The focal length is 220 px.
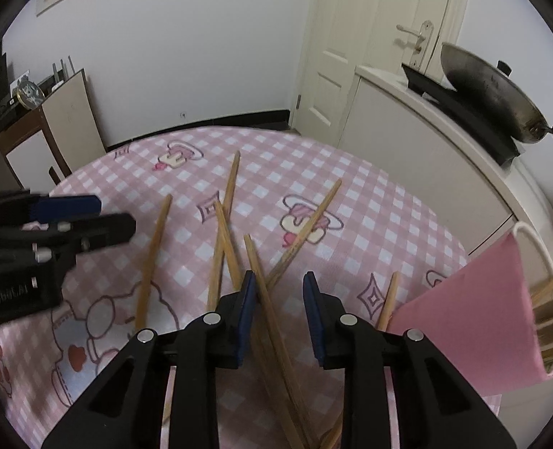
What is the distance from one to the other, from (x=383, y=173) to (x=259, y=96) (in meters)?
1.424

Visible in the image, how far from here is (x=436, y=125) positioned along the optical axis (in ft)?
0.836

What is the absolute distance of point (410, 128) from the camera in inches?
11.98

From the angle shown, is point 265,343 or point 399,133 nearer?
point 265,343

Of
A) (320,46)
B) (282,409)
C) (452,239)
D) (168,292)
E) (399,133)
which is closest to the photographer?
(282,409)

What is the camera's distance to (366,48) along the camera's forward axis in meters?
0.737

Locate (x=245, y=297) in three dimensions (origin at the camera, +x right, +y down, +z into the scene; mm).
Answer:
(-14, 33, 98)

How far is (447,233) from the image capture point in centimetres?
19.0

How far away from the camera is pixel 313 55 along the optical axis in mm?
1079

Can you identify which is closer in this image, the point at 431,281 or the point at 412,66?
the point at 431,281

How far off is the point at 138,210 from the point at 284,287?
0.450 feet

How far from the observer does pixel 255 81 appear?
1.256 m

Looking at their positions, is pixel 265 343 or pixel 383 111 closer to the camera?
pixel 265 343

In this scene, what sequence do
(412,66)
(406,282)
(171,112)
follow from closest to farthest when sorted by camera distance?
(406,282), (412,66), (171,112)

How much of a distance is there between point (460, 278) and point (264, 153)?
205 millimetres

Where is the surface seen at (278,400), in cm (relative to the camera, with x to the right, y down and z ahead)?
(0.1, 9.9, 9.7)

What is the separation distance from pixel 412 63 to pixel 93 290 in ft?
3.457

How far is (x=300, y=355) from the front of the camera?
0.117m

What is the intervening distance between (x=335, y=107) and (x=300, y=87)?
1.288ft

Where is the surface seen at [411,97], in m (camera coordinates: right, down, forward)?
(0.225, -0.212, 0.278)

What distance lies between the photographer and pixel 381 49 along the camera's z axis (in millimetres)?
673

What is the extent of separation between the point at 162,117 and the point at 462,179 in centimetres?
152.9

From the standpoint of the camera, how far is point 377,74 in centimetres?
33.8
